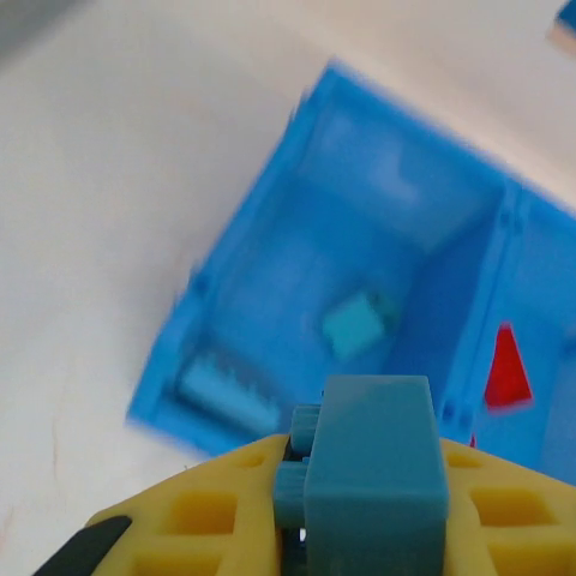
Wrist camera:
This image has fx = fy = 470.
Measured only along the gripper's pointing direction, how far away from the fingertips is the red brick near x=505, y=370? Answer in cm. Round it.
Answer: 24 cm
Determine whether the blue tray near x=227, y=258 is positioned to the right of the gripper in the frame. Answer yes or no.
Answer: No
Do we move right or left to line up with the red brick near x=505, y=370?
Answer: Right
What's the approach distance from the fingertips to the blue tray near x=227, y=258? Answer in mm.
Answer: 149 mm
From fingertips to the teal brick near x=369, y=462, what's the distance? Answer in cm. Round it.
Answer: 3 cm
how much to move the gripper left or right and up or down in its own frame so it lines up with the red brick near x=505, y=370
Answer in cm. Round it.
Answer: Right 12 cm; down 15 cm
